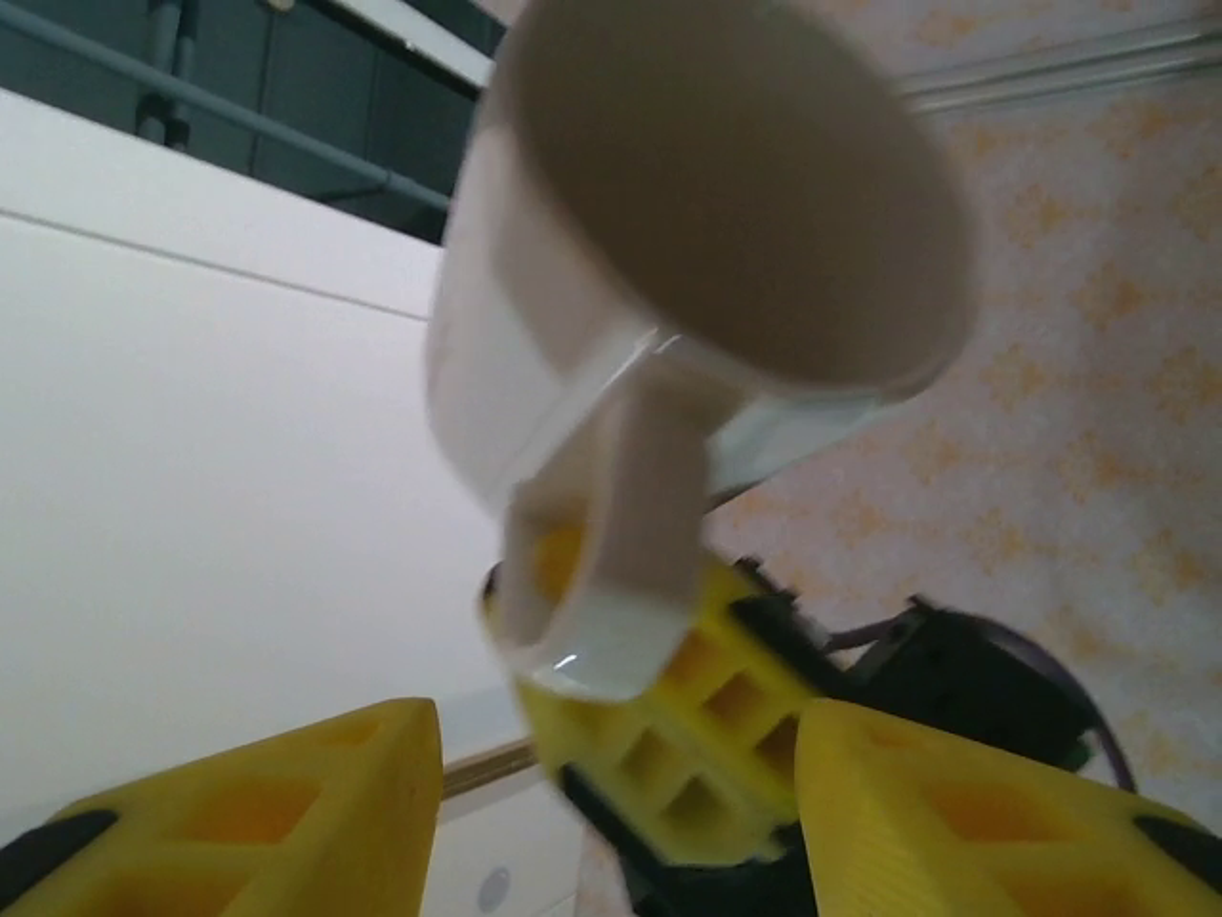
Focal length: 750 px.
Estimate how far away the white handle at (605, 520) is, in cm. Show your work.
Real size ≈ 5.0 cm
Endpoints: (586, 696), (619, 394)
Size in pixels = √((619 − 586)² + (696 − 394)²) = 304 px
Distance from the camera = focal length × real size ÷ size in pixels = 750 × 5.0 ÷ 304 = 12.3 cm
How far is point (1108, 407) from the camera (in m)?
0.602
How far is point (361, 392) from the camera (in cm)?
174.7
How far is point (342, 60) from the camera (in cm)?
223.1
